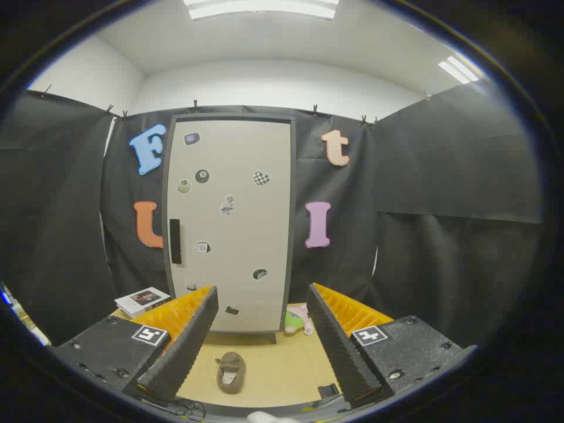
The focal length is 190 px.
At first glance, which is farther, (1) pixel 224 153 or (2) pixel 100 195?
(2) pixel 100 195

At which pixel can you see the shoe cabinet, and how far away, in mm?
(230,223), 533 mm

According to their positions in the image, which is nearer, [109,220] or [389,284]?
[109,220]

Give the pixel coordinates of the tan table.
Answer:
(282, 364)

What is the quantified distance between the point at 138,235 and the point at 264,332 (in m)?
0.942

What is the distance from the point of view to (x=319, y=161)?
3.910 ft

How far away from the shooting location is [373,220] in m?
1.260

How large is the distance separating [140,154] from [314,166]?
1.146 m

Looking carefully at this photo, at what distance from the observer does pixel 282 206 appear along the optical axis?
0.560m

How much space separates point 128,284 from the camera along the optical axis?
2.905 feet

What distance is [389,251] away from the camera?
3.735ft

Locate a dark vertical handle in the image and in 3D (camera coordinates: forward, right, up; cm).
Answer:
[175, 241], at (49.0, -30.4, -9.7)

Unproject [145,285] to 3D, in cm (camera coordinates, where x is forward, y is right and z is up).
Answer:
(91.8, -85.7, -54.1)

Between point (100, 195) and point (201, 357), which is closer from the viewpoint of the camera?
point (201, 357)

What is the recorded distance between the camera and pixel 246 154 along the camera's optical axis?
53.6cm

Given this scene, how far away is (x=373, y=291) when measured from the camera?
4.004 ft

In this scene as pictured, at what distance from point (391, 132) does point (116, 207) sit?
1900mm

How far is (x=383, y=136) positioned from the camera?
1.144 m

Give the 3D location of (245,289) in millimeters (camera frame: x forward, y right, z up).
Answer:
(554, -111, -282)

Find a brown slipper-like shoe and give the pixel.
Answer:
(231,372)

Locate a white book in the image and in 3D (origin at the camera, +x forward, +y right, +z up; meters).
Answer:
[143, 300], at (0.645, -0.650, -0.488)

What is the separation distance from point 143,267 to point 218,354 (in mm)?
780
